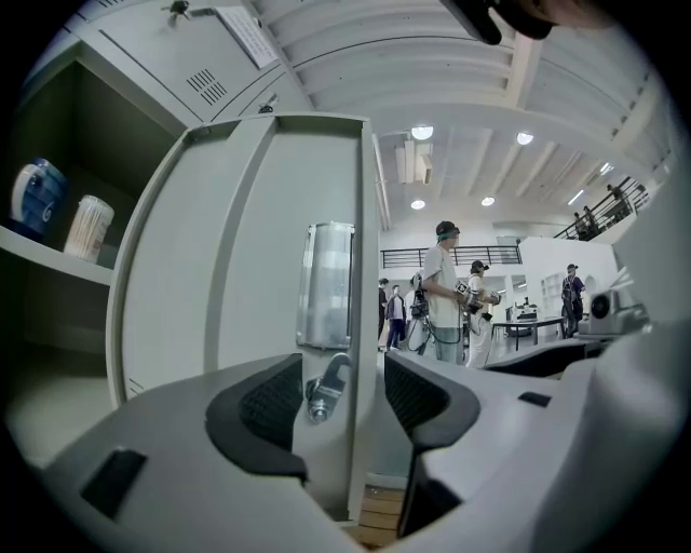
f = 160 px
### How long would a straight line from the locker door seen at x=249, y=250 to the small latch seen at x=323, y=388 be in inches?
4.5

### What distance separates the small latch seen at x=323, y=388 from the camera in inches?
3.7

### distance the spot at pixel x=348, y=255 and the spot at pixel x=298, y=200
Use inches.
2.5

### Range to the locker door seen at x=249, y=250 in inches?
4.5

